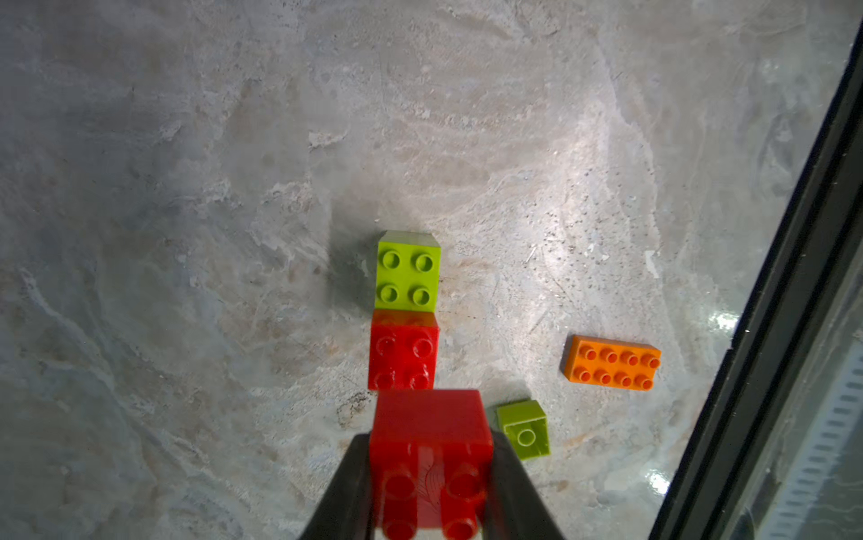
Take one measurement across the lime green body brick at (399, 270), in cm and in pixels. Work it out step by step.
Actual span ≈ 3.6 cm
Edges: (376, 269), (439, 273)
Span in the image = √((439 − 376)² + (273 − 269)²) = 63 px
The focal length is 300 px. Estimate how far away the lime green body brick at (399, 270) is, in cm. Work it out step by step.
Depth = focal length × actual span ÷ span in the image = 300 × 3.6 ÷ 63 = 17.1 cm
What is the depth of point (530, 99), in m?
0.19
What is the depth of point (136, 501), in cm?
24.6
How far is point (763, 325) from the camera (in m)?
0.23
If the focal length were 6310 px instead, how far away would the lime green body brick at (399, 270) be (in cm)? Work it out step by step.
Depth = focal length × actual span ÷ span in the image = 6310 × 3.6 ÷ 63 = 360.6 cm
